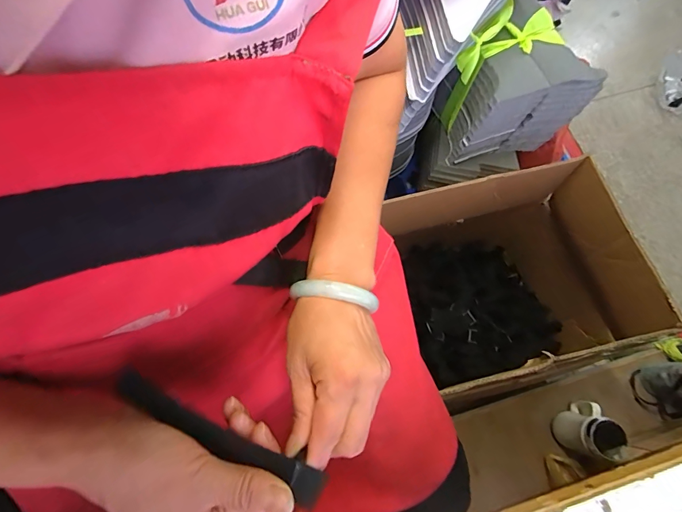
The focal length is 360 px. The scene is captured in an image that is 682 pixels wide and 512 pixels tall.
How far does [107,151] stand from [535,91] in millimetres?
738

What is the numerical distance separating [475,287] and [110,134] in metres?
0.859

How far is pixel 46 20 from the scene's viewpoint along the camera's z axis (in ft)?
0.392

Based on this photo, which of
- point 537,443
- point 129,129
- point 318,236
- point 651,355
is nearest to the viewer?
point 129,129

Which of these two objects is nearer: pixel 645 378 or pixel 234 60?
pixel 234 60

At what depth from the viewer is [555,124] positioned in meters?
0.831

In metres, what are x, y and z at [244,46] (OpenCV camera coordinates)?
(-0.044, -0.095, 0.165)

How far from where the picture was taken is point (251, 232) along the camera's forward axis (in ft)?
0.731

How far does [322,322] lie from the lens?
9.72 inches

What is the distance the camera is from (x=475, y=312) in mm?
866

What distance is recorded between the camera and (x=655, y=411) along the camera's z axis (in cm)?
83.5

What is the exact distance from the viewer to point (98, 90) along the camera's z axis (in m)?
0.142

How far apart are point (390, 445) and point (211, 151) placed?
0.331 m

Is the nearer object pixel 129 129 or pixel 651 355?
pixel 129 129

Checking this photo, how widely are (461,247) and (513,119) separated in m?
0.387

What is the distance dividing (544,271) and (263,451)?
2.983 ft

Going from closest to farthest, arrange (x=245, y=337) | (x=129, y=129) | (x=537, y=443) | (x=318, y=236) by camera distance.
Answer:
(x=129, y=129), (x=318, y=236), (x=245, y=337), (x=537, y=443)

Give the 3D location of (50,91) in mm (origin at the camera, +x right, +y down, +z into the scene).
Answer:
(-107, -60, 133)

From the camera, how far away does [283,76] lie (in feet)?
0.614

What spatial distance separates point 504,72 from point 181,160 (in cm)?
71.2

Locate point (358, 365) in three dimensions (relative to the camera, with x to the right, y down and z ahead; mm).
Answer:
(11, 69, 227)

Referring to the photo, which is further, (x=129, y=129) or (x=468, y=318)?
(x=468, y=318)

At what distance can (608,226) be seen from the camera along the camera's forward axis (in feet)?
2.215
